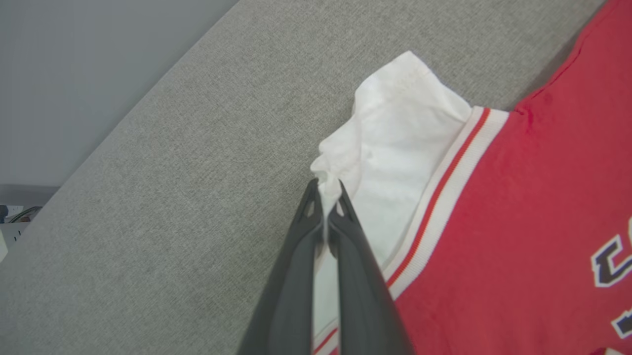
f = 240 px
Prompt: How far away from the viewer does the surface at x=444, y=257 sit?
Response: It's 12.7 centimeters away.

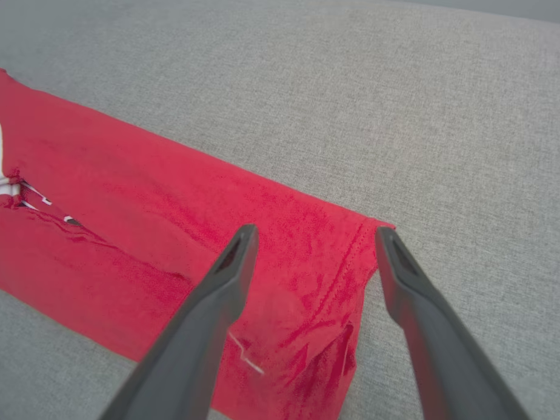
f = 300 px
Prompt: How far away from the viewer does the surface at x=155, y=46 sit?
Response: It's 31.6 centimeters away.

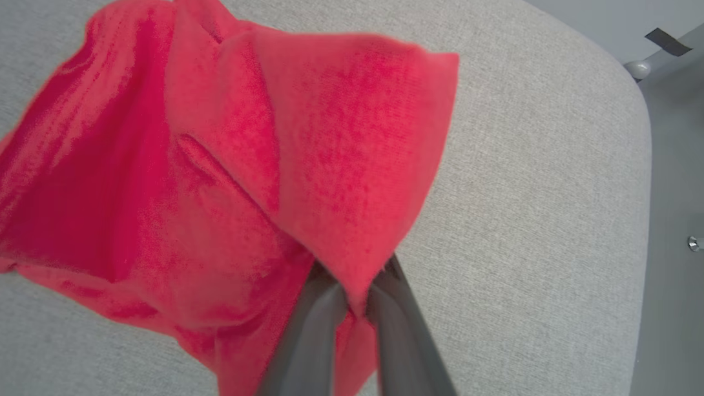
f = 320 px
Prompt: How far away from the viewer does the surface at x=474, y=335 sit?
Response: It's 20.7 centimeters away.

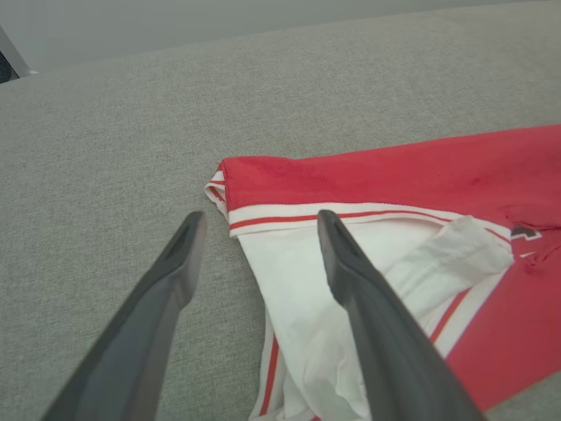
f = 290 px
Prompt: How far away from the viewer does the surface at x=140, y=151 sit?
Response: It's 22.2 centimeters away.

